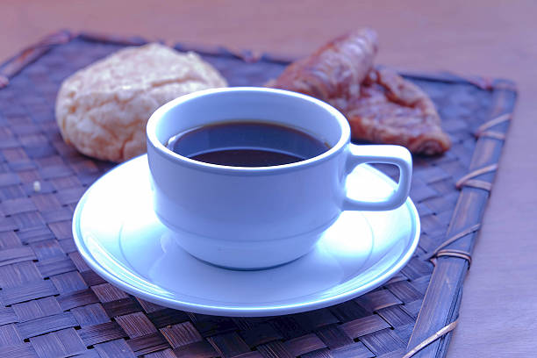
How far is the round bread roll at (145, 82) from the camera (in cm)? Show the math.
Opposite edges: (76, 150), (196, 53)
Physical size ~ 7.8 cm
Apparent size = sqrt((196 - 76)**2 + (150 - 53)**2) = 154 px
Focal length ~ 1470 px
Distance from the camera = focal length * physical size / apparent size = 1470 * 7.8 / 154 = 74.5 cm
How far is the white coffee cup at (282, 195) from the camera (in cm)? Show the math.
Opposite edges: (151, 176), (412, 176)
Physical size ~ 10.9 cm
Apparent size = 412 - 151 = 261 px
Distance from the camera = focal length * physical size / apparent size = 1470 * 10.9 / 261 = 61.4 cm
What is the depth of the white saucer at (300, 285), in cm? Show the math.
Opposite edges: (72, 231), (418, 244)
Physical size ~ 14.8 cm
Apparent size = sqrt((418 - 72)**2 + (244 - 231)**2) = 346 px
Distance from the camera = focal length * physical size / apparent size = 1470 * 14.8 / 346 = 62.9 cm
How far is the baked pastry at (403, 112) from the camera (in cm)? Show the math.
Opposite edges: (343, 111), (449, 137)
Physical size ~ 5.8 cm
Apparent size = sqrt((449 - 343)**2 + (137 - 111)**2) = 109 px
Distance from the camera = focal length * physical size / apparent size = 1470 * 5.8 / 109 = 78.2 cm
